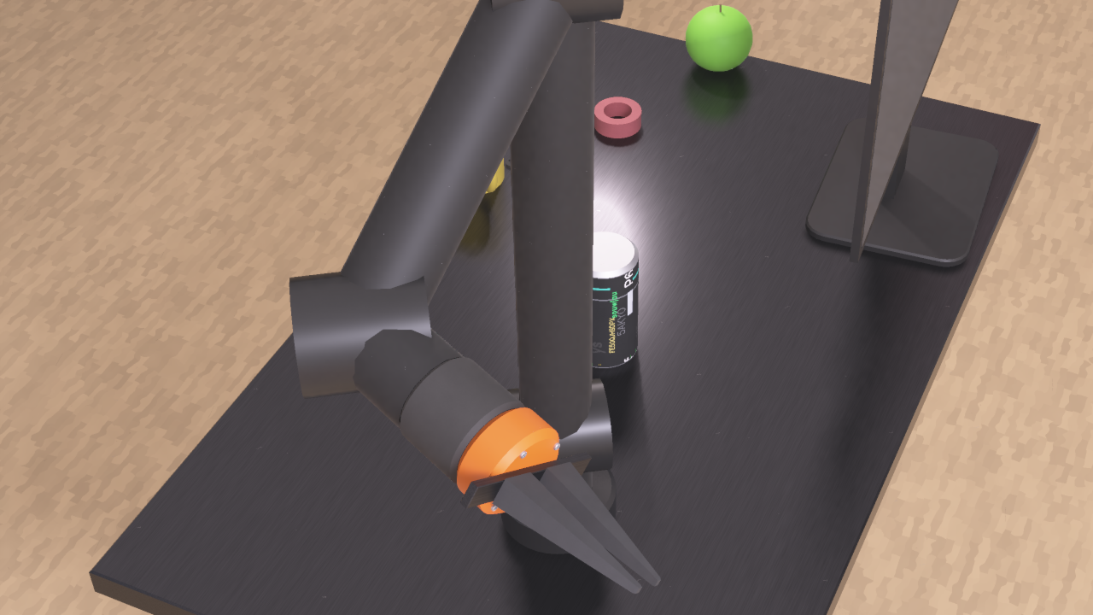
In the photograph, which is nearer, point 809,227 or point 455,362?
point 455,362

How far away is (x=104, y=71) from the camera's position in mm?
3314

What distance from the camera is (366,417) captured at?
5.274ft

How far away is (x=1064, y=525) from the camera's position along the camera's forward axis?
2404 millimetres

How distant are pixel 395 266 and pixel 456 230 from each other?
0.152ft

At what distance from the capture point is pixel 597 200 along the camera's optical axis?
184.2 centimetres

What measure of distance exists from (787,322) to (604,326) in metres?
0.201

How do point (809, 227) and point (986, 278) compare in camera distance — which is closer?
point (809, 227)

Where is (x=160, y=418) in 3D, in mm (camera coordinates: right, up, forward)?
(-586, -169, 2606)

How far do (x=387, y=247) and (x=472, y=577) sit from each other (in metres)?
0.478

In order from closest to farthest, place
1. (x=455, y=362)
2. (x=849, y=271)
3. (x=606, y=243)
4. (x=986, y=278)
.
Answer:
(x=455, y=362)
(x=606, y=243)
(x=849, y=271)
(x=986, y=278)

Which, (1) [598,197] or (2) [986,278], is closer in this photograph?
(1) [598,197]

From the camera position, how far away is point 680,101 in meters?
1.975

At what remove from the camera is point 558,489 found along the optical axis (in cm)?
102.4

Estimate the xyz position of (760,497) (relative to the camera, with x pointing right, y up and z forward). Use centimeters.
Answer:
(19.0, -16.8, 152.1)

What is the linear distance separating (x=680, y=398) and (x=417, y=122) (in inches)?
23.65

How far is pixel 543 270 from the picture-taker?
1.264 meters

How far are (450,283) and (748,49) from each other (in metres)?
0.494

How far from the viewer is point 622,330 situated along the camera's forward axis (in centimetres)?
161.7

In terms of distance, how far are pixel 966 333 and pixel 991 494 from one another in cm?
34.0

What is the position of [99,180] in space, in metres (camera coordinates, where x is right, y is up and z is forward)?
(-0.796, 0.226, 3.055)

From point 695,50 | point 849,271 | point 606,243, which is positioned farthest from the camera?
point 695,50

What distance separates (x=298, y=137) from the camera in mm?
3135
